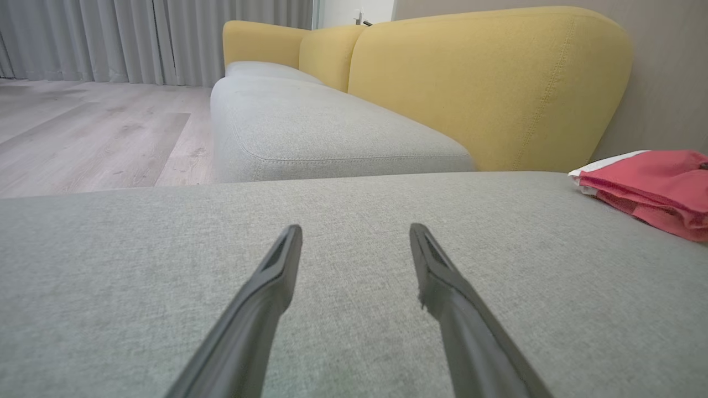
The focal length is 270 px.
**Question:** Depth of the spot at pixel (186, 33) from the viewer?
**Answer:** About 2669 mm

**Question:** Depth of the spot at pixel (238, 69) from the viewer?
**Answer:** About 1735 mm

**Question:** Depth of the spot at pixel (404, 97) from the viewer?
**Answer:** About 1006 mm

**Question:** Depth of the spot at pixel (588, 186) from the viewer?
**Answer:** About 358 mm

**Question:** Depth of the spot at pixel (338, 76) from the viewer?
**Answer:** About 1546 mm

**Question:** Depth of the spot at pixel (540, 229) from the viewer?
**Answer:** About 235 mm

